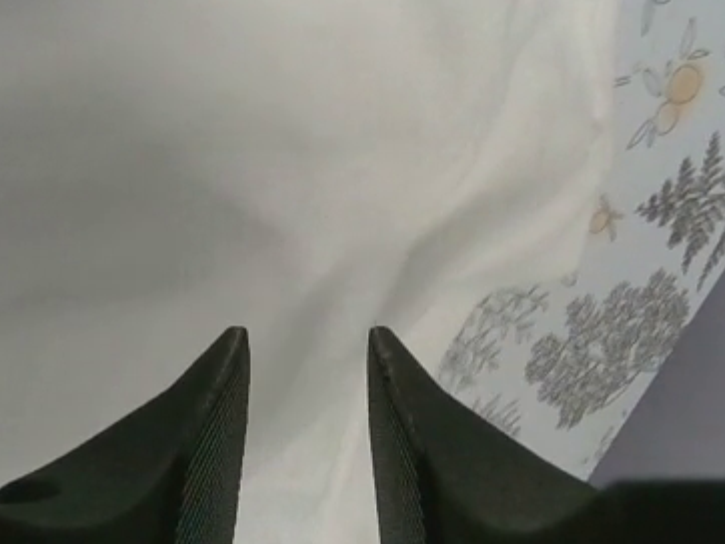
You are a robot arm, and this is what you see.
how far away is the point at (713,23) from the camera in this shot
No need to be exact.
21 centimetres
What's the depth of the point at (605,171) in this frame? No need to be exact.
22 centimetres
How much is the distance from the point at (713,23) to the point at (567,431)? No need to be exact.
13 centimetres
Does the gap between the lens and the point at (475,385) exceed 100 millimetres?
yep
